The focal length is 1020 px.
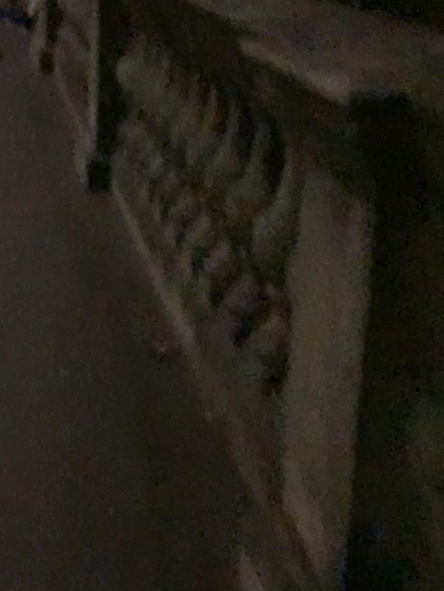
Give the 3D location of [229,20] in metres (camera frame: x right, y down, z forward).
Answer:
(0.02, -0.60, 2.21)

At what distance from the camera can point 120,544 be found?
2.20 m

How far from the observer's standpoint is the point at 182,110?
3360 mm

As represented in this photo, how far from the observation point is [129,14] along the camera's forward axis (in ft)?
13.1

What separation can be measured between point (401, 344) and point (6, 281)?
227 centimetres

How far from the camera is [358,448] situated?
1560 mm

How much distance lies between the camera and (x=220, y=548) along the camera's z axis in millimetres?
2210

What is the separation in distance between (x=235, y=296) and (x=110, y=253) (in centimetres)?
127

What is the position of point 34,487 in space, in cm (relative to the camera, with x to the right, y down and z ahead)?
(-43, 44, 238)

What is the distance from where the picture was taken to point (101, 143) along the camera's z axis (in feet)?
14.9

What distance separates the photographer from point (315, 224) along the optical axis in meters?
1.88

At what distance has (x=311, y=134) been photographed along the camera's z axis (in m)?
1.53

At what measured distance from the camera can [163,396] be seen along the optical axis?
9.29ft

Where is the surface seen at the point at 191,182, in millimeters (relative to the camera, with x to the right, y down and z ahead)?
(-93, -353, 3176)
